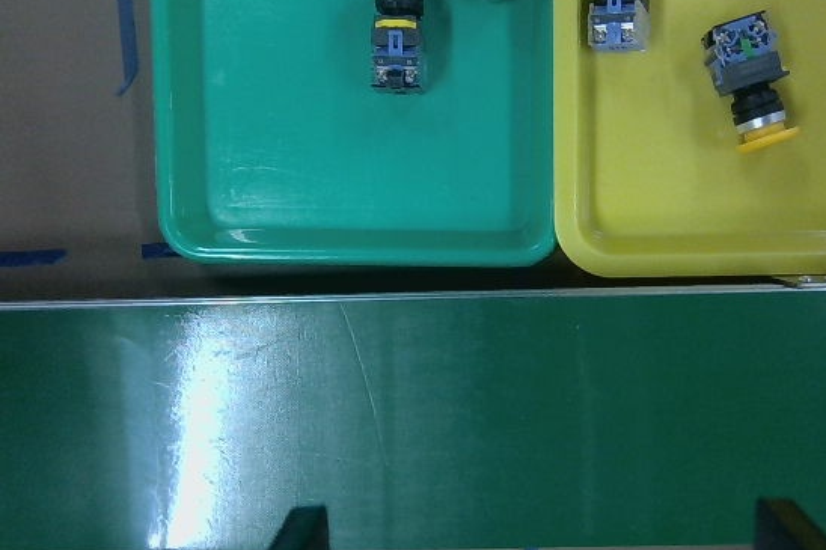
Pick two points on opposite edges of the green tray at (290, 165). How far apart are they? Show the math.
Real size ~ 24.2 cm
Edge pixels: (156, 85), (550, 85)
Size in pixels = 550 - 156 = 394 px
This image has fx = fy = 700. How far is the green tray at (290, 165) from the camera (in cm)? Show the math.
Depth = focal length * real size / size in pixels = 700 * 24.2 / 394 = 43.0 cm
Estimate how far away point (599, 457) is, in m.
0.40
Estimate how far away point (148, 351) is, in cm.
39.8
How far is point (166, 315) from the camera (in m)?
0.40
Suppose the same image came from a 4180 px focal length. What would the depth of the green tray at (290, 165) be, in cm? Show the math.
Depth = focal length * real size / size in pixels = 4180 * 24.2 / 394 = 256.7 cm
